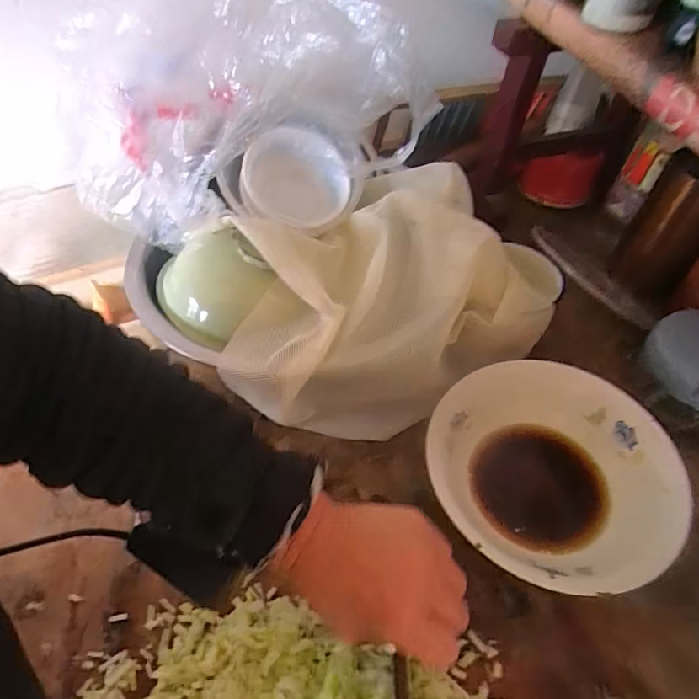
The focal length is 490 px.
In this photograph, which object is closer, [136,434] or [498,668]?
[136,434]

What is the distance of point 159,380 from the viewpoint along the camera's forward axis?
29.0cm

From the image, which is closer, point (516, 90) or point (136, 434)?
point (136, 434)

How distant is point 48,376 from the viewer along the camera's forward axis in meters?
0.256

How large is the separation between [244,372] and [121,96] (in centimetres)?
26.1

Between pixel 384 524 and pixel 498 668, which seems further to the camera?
pixel 498 668

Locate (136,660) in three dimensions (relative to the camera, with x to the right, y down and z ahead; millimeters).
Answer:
(-159, 232, 363)

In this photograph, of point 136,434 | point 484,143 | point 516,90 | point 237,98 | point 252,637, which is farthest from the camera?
point 484,143

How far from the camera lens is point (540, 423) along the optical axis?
0.452m

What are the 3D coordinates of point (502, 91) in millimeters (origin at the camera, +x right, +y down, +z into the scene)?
(180, -304, 571)

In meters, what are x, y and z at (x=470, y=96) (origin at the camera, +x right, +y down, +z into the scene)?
(0.162, -0.338, 0.649)

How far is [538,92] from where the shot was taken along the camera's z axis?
689 mm

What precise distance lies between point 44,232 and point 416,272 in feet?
1.323

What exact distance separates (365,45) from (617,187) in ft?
1.279

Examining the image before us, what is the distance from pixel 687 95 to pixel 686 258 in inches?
9.42

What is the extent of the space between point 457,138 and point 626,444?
47.3 centimetres

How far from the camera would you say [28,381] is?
0.253 meters

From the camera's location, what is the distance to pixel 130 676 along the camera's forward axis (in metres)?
0.356

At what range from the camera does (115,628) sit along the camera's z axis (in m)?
0.380

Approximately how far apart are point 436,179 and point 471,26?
0.313m

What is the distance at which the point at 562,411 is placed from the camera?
1.475ft

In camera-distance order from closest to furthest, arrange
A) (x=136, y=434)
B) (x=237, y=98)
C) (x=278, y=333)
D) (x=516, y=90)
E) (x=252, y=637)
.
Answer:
(x=136, y=434)
(x=252, y=637)
(x=278, y=333)
(x=237, y=98)
(x=516, y=90)

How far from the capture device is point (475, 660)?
1.179 ft
